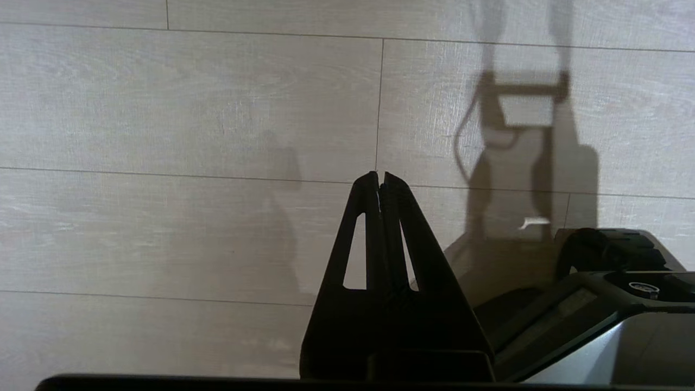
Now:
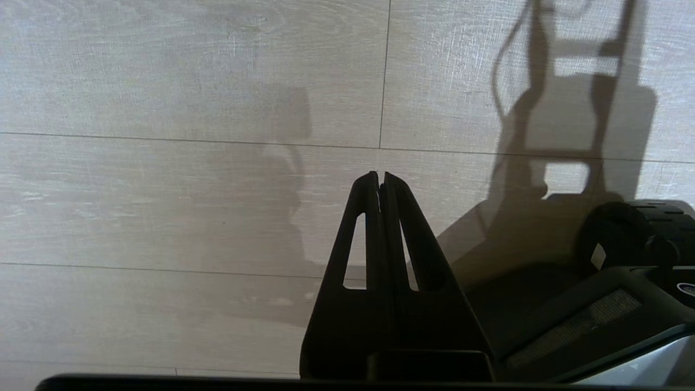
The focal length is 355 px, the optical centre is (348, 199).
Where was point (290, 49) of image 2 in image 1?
[300, 101]
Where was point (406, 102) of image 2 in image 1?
[397, 144]
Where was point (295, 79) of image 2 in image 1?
[303, 125]
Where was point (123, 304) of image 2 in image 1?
[132, 334]
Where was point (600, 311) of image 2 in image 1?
[567, 307]
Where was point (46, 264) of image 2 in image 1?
[65, 293]
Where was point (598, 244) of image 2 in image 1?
[572, 266]
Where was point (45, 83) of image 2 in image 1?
[93, 128]
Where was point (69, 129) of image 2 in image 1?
[107, 167]
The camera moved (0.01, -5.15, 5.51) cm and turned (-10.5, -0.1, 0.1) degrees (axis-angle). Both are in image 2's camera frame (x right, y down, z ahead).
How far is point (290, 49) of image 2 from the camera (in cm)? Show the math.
Same point in image 1: (300, 101)
Lens distortion: small
Without the rotation = (300, 101) rotated by (10.5, 0.1, -0.1) degrees = (297, 27)
Parallax in y = 27 - 49 = -22 px
Pixels from centre = 27 - 199 = -172 px
Depth = (focal length * move down - pixels from centre * move ahead) / parallax = (355 * (-5.15) - (-172) * 5.51) / (-22) = (-1828.25 - (-947.72)) / (-22) = -880.53 / (-22) = 40.0 cm
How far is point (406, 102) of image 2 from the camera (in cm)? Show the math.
Same point in image 1: (397, 144)
Lens distortion: small
Without the rotation = (397, 144) rotated by (10.5, 0.1, -0.1) degrees = (400, 75)
Parallax in y = 75 - 102 = -27 px
Pixels from centre = 75 - 199 = -124 px
Depth = (focal length * move down - pixels from centre * move ahead) / parallax = (355 * (-5.15) - (-124) * 5.51) / (-27) = (-1828.25 - (-683.24)) / (-27) = -1145.01 / (-27) = 42.4 cm
